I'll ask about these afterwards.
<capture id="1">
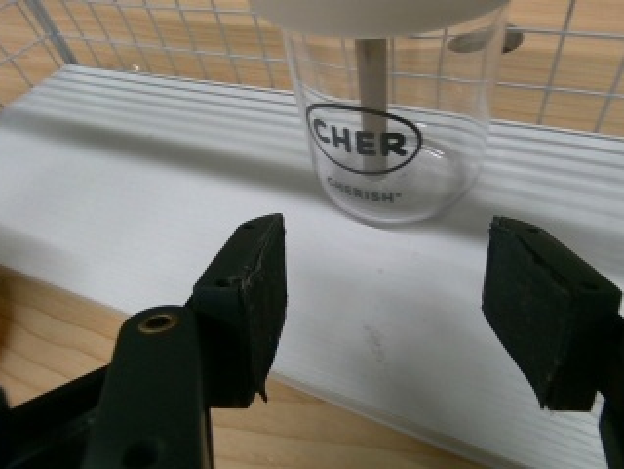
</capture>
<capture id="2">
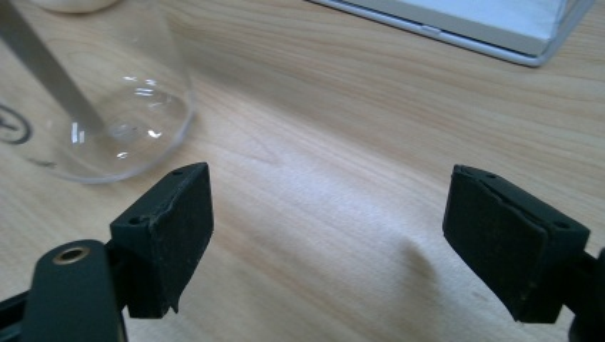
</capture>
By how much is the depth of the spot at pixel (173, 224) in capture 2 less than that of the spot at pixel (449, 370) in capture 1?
2.4 inches
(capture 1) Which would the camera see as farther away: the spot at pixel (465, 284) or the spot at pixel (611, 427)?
the spot at pixel (465, 284)
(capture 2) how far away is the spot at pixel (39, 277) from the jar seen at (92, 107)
4.0 inches
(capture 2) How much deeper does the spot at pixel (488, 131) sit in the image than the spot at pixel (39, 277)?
3.4 inches
